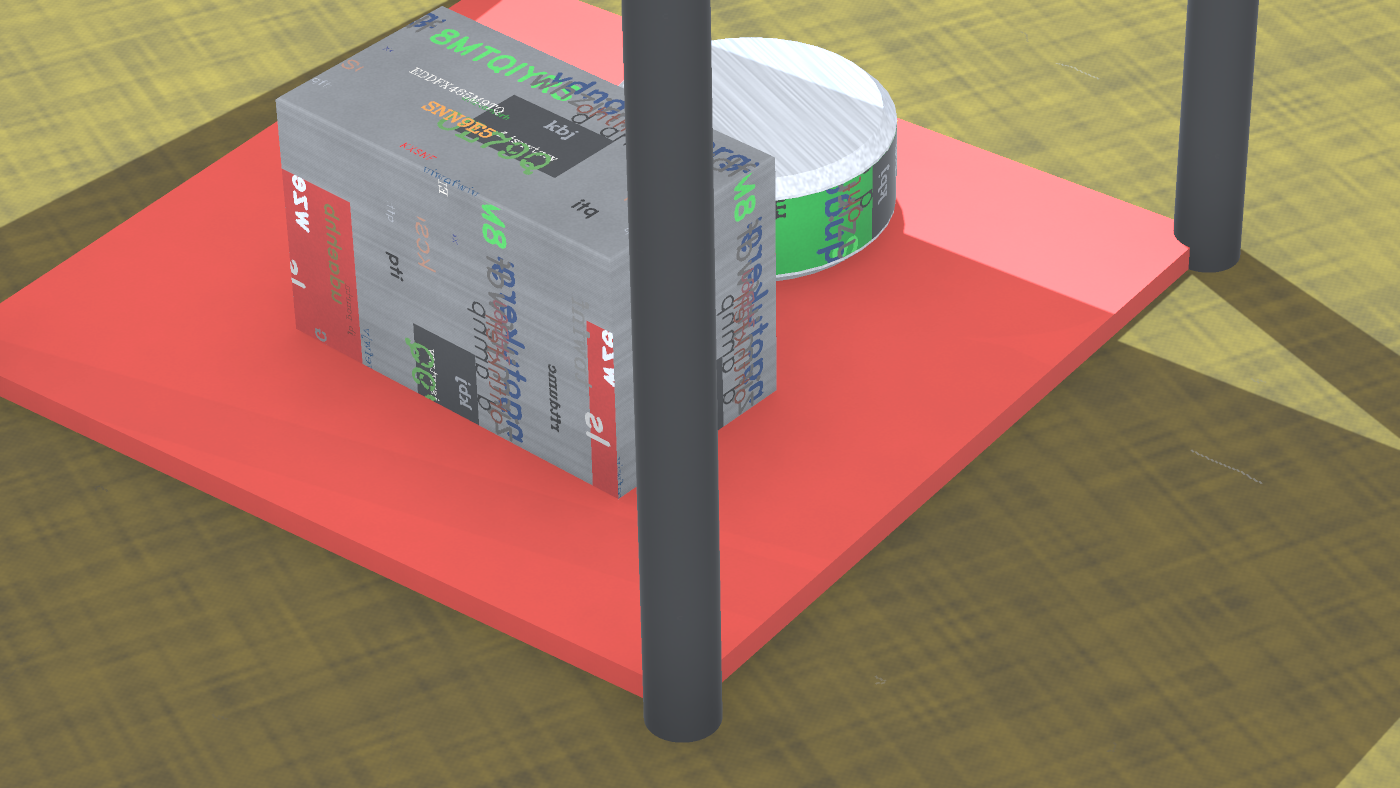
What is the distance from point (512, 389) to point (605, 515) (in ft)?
0.144

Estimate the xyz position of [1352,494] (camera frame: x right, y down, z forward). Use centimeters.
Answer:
(17.4, 2.7, 108.8)

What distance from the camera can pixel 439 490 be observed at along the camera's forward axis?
108.3 cm

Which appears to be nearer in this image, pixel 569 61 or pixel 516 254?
pixel 516 254

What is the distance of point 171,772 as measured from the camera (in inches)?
39.55

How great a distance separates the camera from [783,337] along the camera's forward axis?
113.8cm

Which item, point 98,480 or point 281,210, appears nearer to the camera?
point 98,480

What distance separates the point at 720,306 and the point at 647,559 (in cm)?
11.8

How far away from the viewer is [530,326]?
3.507 ft

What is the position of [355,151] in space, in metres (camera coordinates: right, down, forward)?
(-0.092, -0.064, 1.086)

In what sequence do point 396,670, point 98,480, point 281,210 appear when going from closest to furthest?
point 396,670 → point 98,480 → point 281,210

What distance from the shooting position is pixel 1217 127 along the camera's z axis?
1145 millimetres

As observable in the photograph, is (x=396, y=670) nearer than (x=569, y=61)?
Yes

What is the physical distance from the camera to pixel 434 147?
1078 mm

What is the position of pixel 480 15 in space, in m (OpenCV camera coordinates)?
(-0.069, -0.119, 1.284)

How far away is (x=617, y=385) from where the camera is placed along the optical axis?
1.057 meters

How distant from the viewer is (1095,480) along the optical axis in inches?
43.10

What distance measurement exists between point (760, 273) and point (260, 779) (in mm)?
197

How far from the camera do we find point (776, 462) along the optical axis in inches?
42.96

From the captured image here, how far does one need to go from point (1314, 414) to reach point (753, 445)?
155 millimetres

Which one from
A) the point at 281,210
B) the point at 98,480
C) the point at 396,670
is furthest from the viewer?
the point at 281,210

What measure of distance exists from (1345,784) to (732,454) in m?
0.196

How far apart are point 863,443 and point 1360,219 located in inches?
7.47
